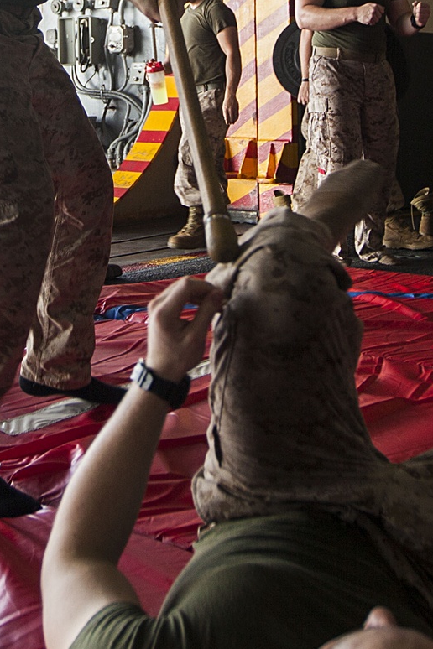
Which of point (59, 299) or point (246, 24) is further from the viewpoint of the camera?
point (246, 24)

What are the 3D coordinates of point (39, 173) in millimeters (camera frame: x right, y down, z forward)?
(-355, -303, 1886)

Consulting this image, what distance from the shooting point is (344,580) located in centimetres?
107

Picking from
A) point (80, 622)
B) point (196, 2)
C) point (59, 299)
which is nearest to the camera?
point (80, 622)

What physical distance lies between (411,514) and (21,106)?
1.18 meters

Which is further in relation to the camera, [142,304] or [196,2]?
[196,2]

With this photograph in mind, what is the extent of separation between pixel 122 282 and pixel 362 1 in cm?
173

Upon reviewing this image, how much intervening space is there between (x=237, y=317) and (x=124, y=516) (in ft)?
0.90

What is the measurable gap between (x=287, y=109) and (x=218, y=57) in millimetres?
512

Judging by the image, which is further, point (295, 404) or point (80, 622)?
point (295, 404)

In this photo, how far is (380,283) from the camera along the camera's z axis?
3.99 m

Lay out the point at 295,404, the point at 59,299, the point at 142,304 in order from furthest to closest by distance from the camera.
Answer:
the point at 142,304 > the point at 59,299 > the point at 295,404

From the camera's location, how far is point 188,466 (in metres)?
2.10

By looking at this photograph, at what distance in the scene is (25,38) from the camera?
6.72 ft

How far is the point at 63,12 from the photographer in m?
7.10

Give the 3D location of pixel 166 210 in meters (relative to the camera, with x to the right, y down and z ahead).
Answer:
(-0.34, -0.79, 6.45)

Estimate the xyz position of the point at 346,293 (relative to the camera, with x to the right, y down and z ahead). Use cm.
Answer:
(17, -4, 126)

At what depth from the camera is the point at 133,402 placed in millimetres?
1158

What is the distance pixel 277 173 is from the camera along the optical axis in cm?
559

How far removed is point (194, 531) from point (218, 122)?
160 inches

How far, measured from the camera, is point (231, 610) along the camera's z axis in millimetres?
967

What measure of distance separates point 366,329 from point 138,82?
417 centimetres

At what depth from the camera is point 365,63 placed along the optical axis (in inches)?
171
